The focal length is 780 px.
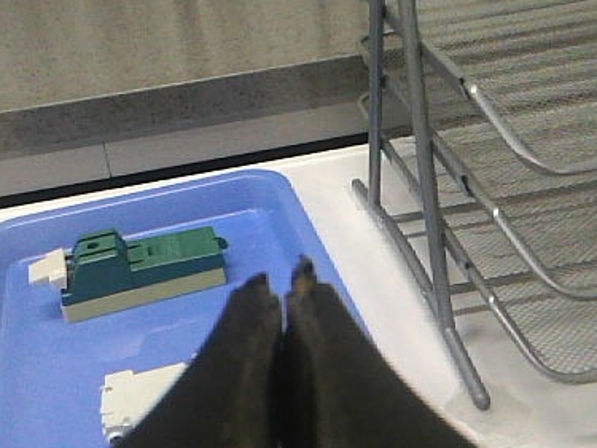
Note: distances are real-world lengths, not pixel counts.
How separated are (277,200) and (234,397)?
1.845ft

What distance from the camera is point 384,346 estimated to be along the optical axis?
52.6cm

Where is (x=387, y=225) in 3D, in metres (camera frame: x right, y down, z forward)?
(0.069, 0.001, 0.611)

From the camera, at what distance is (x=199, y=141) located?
74.6 centimetres

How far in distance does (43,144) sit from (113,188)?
0.079 metres

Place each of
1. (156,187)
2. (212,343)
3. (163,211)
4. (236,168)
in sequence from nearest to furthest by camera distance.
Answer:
(212,343), (163,211), (156,187), (236,168)

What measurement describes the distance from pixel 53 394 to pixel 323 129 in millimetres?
372

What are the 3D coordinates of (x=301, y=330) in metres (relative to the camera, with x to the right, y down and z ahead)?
(0.000, 0.014, 0.105)

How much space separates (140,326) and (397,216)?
21.6cm

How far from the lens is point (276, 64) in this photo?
72.4cm

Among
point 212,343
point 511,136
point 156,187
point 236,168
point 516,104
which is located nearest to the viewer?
point 212,343

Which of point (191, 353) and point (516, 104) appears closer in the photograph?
point (516, 104)

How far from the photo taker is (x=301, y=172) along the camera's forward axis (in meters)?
0.737

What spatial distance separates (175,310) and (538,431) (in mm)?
257

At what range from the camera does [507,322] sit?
1.418 feet

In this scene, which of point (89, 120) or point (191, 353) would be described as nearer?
point (191, 353)

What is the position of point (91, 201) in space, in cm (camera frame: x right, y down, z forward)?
(-17.7, -1.9, 66.5)

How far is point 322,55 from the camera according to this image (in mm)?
733

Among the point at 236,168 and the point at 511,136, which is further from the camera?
the point at 236,168

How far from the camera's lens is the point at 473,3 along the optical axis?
609 millimetres

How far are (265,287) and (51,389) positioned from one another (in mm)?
436

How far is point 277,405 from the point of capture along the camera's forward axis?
10.4cm

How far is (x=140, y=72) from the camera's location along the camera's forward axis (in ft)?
2.447
